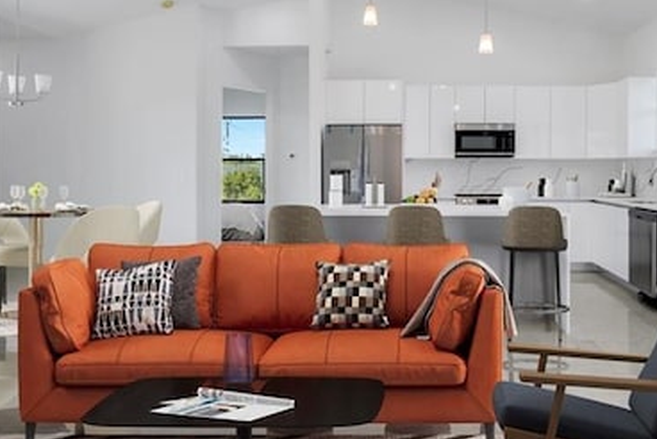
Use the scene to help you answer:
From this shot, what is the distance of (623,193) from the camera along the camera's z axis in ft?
30.8

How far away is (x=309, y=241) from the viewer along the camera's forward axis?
20.3 ft

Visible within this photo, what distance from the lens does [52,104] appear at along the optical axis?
10.5m

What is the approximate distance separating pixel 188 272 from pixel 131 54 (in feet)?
21.3

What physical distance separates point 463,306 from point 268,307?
3.63 feet

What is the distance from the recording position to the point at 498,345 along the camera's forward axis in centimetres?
361

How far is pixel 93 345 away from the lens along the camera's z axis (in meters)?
3.94

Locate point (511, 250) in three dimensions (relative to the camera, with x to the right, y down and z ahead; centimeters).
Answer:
(139, 24, 632)

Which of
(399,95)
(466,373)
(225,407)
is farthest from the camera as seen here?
(399,95)

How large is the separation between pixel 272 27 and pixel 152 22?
55.8 inches

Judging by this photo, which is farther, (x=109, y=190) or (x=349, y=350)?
(x=109, y=190)

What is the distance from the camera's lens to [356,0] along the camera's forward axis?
396 inches

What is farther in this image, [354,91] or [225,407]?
[354,91]

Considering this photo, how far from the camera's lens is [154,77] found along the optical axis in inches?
397

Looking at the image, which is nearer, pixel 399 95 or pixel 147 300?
pixel 147 300

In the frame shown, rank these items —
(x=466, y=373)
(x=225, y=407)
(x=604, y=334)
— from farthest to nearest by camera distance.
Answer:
1. (x=604, y=334)
2. (x=466, y=373)
3. (x=225, y=407)

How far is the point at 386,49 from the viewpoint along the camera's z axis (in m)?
10.1

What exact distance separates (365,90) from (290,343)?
19.1 ft

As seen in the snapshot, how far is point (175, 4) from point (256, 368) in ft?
24.2

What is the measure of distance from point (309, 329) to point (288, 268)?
0.33 metres

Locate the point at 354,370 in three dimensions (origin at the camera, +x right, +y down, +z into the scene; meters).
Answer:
(0.11, 0.64, 3.63)

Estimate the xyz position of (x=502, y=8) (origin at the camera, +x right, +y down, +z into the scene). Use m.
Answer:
(2.08, -2.54, 9.84)

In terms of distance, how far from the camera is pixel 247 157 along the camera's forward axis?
457 inches
